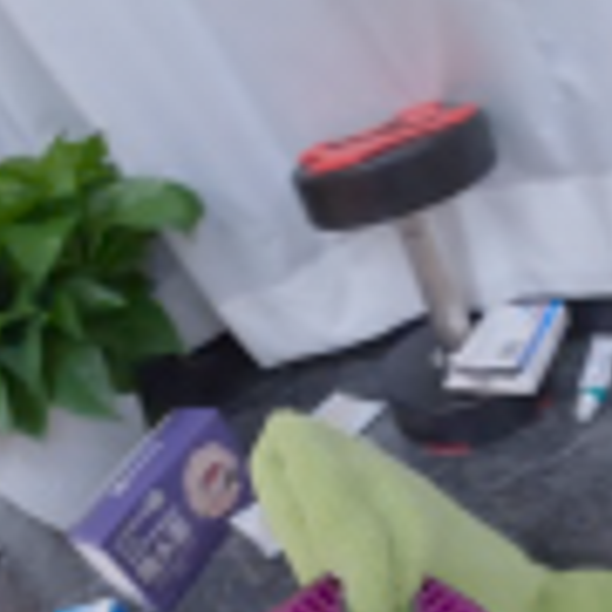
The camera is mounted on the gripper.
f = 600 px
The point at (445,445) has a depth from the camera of 19 inches.
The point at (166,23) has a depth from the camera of 18 inches.
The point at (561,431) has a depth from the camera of 18 inches.
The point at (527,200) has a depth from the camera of 20 inches.
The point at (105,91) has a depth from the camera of 19 inches.
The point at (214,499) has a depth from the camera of 20 inches.
